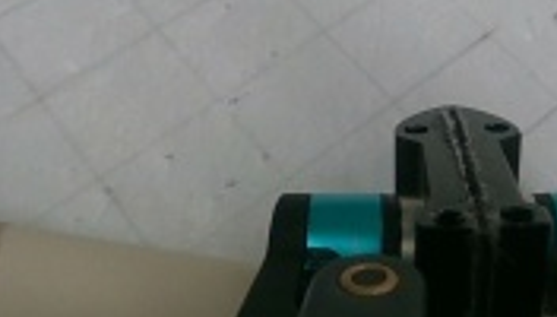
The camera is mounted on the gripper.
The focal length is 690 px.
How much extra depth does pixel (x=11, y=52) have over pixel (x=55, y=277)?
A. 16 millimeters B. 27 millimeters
B
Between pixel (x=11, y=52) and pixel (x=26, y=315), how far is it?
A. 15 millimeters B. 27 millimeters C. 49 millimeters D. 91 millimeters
C
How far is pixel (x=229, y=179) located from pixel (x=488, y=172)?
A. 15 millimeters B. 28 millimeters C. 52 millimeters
C
